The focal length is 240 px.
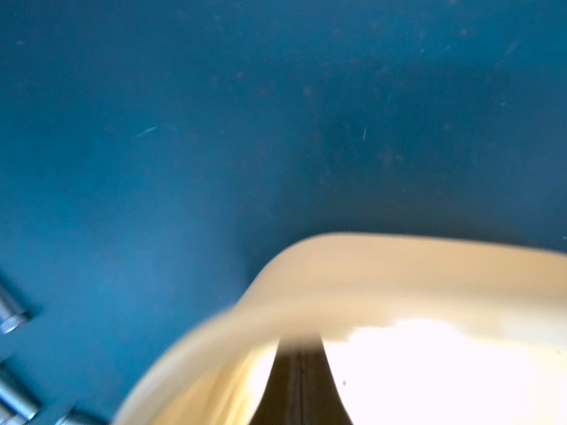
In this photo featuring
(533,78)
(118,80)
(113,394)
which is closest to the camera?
(533,78)

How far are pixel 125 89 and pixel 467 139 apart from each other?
0.431 feet

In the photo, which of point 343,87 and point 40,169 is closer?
point 343,87

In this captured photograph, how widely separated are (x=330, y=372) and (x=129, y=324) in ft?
0.339

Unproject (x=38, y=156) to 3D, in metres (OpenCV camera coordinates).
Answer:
(-0.108, -0.023, 0.114)

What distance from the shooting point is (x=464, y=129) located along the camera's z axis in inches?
3.06

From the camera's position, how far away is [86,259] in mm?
121

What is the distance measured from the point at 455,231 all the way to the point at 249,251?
8.2 cm

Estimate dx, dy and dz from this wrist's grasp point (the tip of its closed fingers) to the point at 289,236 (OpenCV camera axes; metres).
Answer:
(-0.005, -0.039, 0.003)

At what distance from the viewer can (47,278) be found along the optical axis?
0.128 metres

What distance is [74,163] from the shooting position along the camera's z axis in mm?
111

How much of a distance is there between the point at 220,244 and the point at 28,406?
0.152m

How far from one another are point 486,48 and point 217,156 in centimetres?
10.1

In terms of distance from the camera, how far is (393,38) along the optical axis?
0.077 metres

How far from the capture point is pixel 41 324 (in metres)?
0.135

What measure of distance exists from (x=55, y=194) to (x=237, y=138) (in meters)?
0.090

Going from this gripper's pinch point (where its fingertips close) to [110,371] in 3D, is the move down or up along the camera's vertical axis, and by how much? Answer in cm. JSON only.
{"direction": "down", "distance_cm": 2.9}

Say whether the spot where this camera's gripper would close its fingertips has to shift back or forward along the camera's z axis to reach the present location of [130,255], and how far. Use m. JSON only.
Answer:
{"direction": "forward", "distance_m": 0.020}

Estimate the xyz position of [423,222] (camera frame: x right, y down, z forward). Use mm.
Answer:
(53, 4, 86)

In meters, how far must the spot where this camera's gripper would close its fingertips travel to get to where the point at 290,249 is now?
0.035

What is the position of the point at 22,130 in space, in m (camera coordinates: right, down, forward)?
(-0.113, -0.034, 0.113)

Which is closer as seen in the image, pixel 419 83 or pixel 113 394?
pixel 419 83

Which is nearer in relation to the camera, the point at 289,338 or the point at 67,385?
the point at 289,338

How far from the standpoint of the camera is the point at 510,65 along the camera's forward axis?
7.1cm

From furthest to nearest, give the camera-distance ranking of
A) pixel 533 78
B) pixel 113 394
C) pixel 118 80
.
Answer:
pixel 113 394 > pixel 118 80 > pixel 533 78

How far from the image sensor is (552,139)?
2.85 inches

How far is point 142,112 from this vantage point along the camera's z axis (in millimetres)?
100
